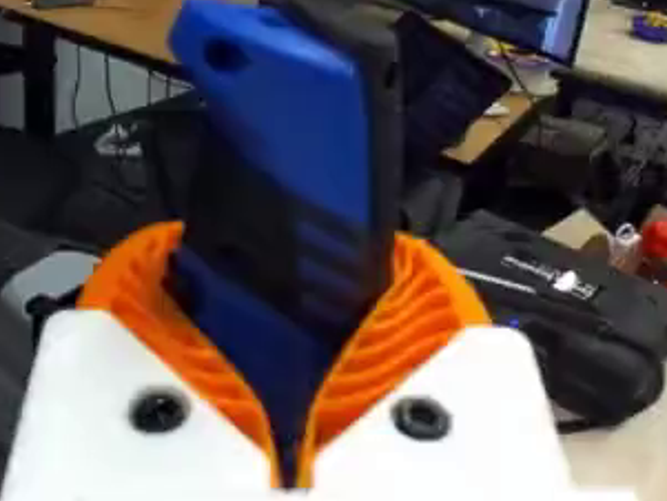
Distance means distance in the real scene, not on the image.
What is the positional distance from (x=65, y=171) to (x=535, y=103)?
1.011 meters

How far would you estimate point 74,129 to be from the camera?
2.761 m

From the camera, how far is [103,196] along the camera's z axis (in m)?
2.449

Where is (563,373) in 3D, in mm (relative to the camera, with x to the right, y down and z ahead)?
(187, 100, 696)

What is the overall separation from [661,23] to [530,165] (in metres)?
0.568

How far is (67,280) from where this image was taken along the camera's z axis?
0.409 m

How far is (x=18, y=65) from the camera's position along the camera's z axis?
5.996 ft

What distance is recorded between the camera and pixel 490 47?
1.591 metres

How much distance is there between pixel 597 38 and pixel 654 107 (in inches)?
14.85

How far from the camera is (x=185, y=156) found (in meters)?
0.981

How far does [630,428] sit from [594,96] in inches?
56.32

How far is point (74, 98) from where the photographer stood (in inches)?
105.78

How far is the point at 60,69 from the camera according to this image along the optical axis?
8.487 feet

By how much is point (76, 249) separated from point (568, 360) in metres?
0.430

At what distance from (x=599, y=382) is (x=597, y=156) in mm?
2088

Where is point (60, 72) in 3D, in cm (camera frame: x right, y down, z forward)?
(-90.7, -59.3, 259.2)

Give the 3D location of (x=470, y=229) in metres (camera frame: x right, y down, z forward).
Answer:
(0.129, -0.021, 0.786)

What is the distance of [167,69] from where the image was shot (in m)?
1.573
